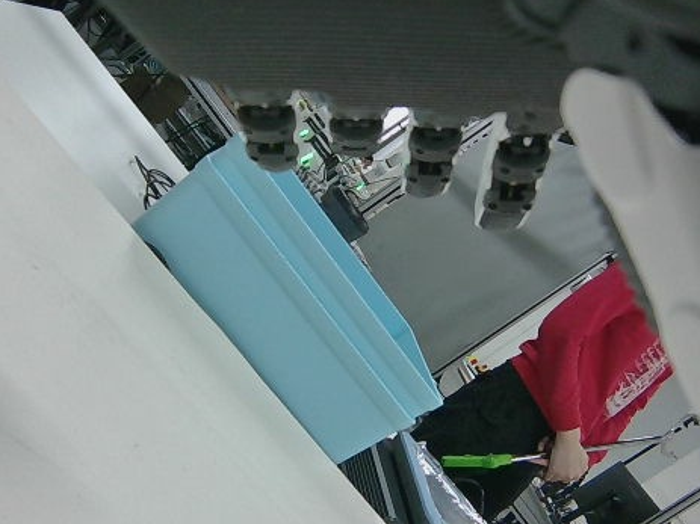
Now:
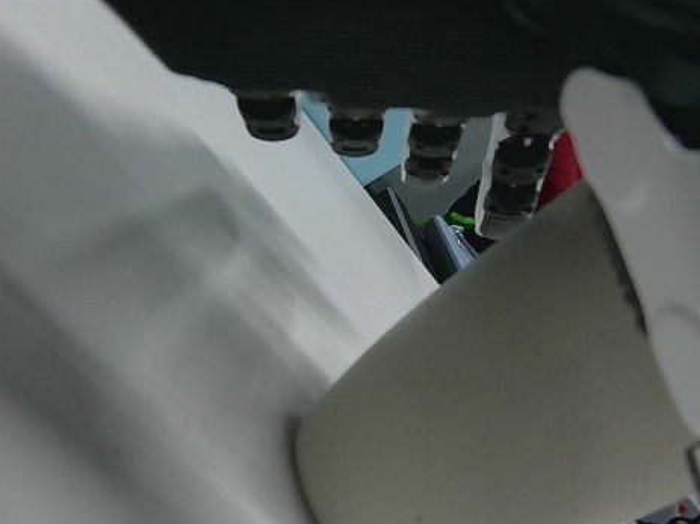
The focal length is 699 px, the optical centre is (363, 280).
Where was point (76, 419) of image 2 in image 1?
out of view
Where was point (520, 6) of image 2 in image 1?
on the gripper
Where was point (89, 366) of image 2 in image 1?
out of view
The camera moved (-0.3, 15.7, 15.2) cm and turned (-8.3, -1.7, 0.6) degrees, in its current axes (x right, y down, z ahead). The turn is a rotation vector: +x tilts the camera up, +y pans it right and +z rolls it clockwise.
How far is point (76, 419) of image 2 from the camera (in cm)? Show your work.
In image 1: out of view, so can't triangulate
Depth ≈ 12.3 cm
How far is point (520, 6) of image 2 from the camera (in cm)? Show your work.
In image 1: it moves with the camera, so can't triangulate
Depth ≈ 7.7 cm
